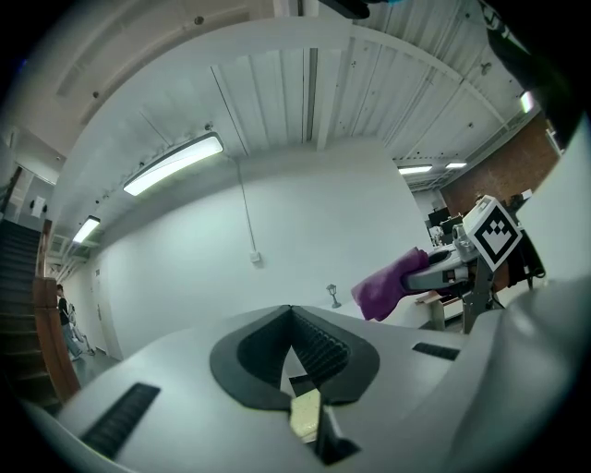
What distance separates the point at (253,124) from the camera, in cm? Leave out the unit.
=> 119
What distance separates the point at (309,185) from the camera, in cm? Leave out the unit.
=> 143
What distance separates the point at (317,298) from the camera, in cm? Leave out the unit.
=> 117
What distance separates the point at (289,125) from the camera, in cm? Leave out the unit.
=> 132
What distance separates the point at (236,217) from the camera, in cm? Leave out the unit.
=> 137
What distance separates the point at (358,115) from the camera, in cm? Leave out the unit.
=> 132
